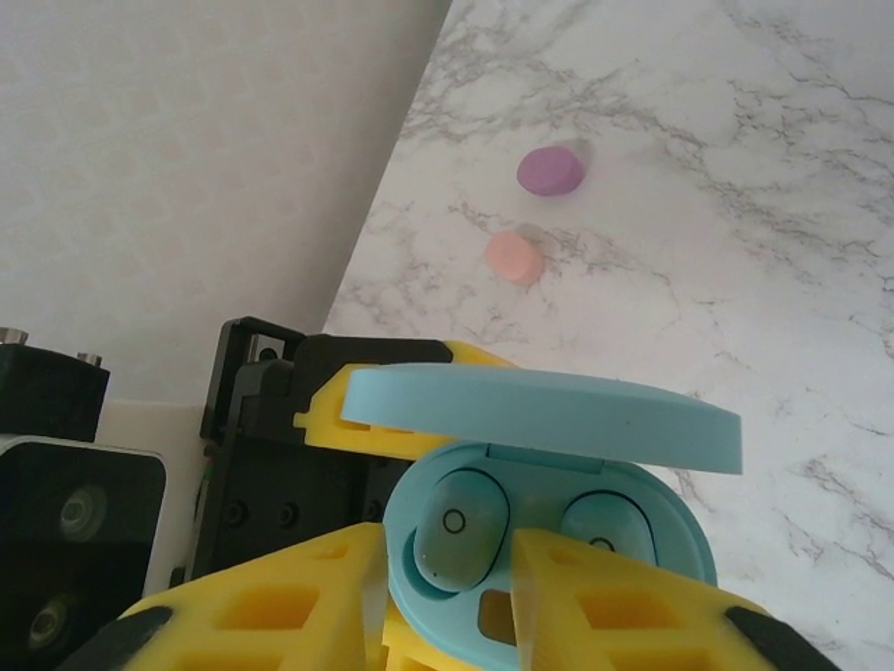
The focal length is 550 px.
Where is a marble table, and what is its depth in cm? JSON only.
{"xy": [784, 210], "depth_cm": 38.3}
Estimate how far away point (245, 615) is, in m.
0.071
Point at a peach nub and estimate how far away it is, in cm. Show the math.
Pixel: (513, 256)
Edge pixels: (489, 242), (539, 275)
Span in the image = sqrt((539 - 489)**2 + (275 - 242)**2) = 60 px
Actual span ~ 5.8 cm
Depth = focal length * actual span / span in the image = 550 * 5.8 / 60 = 53.2 cm
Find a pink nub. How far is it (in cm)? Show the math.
Pixel: (549, 171)
Edge pixels: (517, 174), (583, 167)
Span in the image = sqrt((583 - 517)**2 + (174 - 167)**2) = 66 px
Actual span ~ 6.2 cm
Depth = focal length * actual span / span in the image = 550 * 6.2 / 66 = 51.7 cm
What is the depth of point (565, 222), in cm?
50.4
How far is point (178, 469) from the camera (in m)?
0.139
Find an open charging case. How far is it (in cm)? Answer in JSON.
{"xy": [667, 548], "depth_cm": 8.8}
